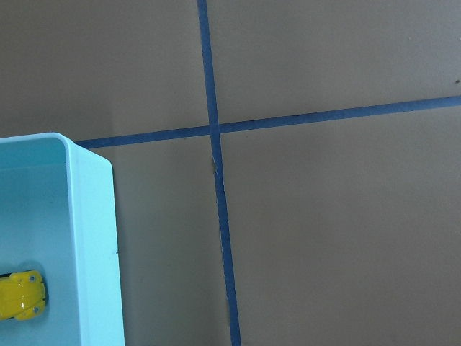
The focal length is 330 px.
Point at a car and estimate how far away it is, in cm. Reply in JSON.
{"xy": [23, 292], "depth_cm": 33.5}
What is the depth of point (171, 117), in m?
0.36
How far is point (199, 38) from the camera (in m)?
0.37
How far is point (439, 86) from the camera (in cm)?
35.0
